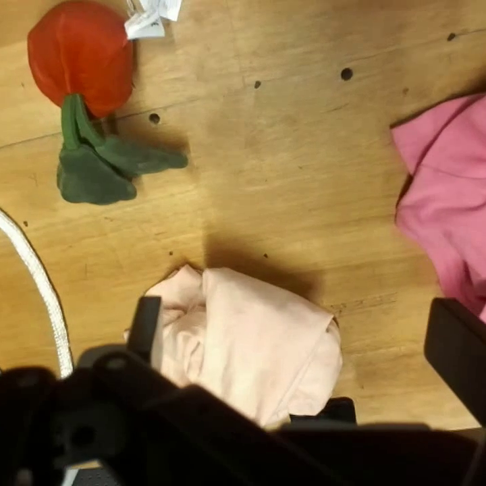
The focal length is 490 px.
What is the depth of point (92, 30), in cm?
32.2
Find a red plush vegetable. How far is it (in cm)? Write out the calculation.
Pixel: (79, 46)
Edges: (28, 58), (132, 58)
Size in pixels = 132 - 28 = 104 px
Real size ~ 7.1 cm
Distance = focal length * real size / size in pixels = 490 * 7.1 / 104 = 33.5 cm
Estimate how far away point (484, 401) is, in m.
0.13
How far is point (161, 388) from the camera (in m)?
0.10
